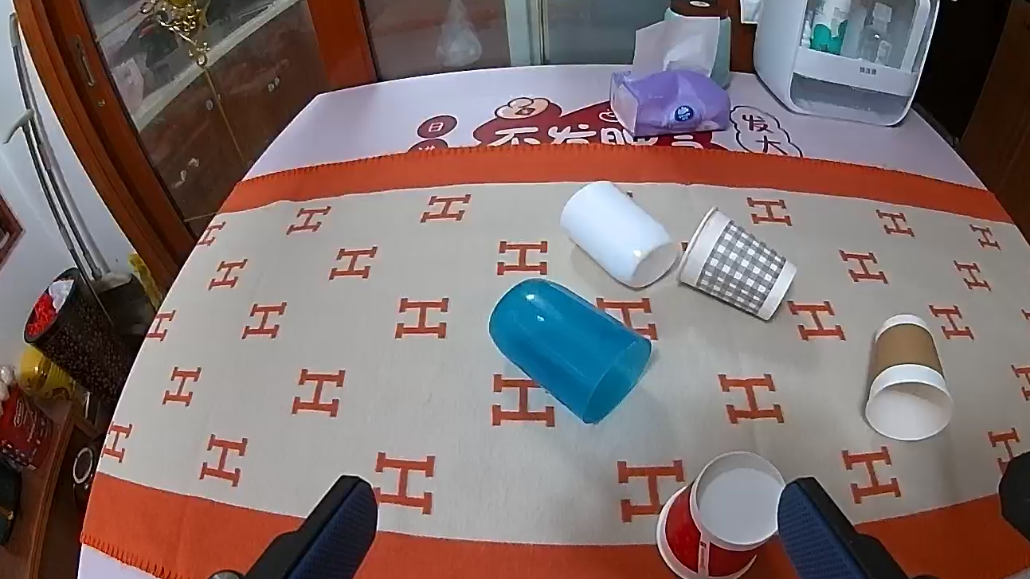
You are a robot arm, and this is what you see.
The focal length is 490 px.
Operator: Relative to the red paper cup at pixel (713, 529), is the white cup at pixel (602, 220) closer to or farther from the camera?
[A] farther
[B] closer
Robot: A
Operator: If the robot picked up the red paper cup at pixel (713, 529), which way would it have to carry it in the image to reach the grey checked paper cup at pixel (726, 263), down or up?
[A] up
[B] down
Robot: A
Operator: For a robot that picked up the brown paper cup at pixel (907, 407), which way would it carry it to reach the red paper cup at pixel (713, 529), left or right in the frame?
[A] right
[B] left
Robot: B
